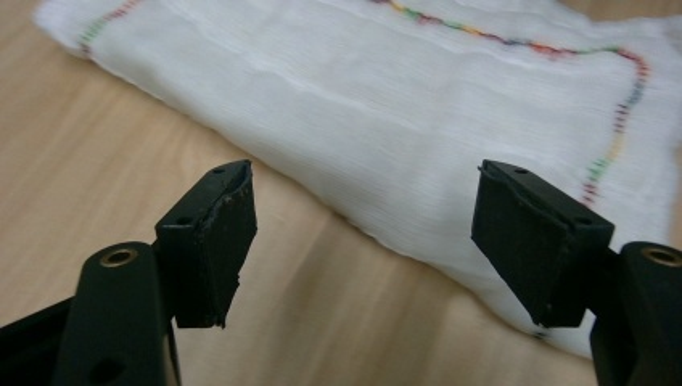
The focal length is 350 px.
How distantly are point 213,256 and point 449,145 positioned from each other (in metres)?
0.095

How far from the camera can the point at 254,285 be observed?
12.3cm

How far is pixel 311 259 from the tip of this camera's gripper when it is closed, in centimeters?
3.3

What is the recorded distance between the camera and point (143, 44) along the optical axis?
0.160 metres

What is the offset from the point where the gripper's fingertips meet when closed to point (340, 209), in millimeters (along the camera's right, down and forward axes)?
(-10, 4, 20)

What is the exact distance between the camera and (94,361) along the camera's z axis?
48 millimetres

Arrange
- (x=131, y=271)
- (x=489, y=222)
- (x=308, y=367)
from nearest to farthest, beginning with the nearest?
(x=131, y=271), (x=489, y=222), (x=308, y=367)

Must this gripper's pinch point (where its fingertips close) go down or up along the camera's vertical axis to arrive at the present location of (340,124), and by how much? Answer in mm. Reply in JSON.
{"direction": "up", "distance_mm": 29}

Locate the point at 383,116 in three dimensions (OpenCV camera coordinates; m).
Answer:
(0.017, -0.031, 0.141)

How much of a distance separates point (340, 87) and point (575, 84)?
101 mm

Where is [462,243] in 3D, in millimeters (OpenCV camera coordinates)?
(40, 17, 116)

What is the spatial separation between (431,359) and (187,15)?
0.182m

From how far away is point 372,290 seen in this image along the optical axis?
12.1cm

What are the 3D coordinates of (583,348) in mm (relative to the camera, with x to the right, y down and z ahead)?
(73, 47, 104)

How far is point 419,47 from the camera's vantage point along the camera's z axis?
0.157m

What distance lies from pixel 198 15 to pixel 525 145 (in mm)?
160

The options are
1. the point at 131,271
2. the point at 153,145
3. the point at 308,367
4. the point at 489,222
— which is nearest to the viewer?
the point at 131,271

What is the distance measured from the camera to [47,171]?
0.147m

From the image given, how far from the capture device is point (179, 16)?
167mm

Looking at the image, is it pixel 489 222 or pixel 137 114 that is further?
pixel 137 114

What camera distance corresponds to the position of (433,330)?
11.5 cm

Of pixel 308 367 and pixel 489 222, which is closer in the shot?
pixel 489 222

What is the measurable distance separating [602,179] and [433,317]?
0.279ft

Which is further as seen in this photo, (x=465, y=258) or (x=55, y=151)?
(x=55, y=151)

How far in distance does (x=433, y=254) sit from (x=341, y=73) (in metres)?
0.086

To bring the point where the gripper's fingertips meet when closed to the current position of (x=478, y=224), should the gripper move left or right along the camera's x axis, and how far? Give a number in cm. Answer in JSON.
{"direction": "right", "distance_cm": 2.5}

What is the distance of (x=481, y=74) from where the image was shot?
0.492ft
